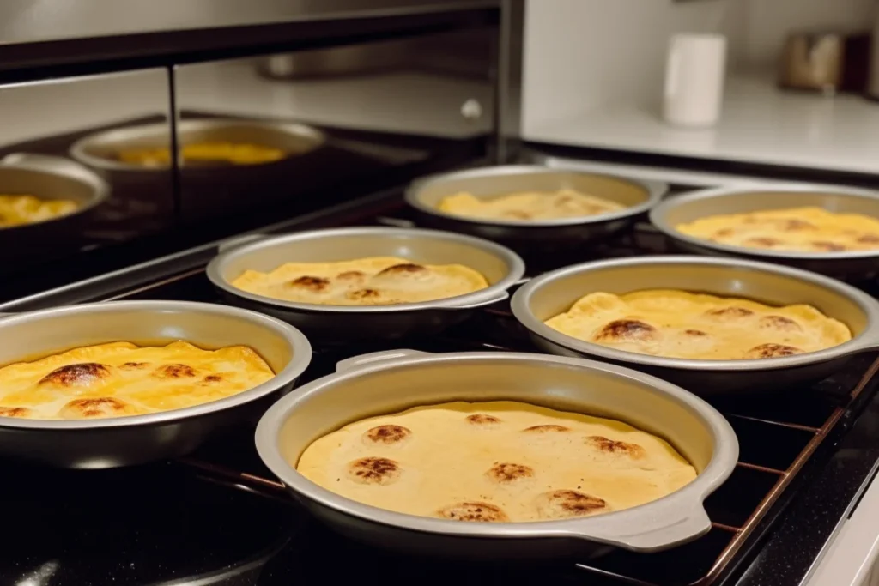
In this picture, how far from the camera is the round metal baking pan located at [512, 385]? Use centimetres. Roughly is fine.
93

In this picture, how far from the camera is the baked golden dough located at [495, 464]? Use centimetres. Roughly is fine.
87

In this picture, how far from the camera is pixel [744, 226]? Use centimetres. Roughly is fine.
134

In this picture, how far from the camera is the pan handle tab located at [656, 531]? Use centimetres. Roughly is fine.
73

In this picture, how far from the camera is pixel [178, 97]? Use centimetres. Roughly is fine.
114

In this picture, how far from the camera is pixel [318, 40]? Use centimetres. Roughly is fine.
129

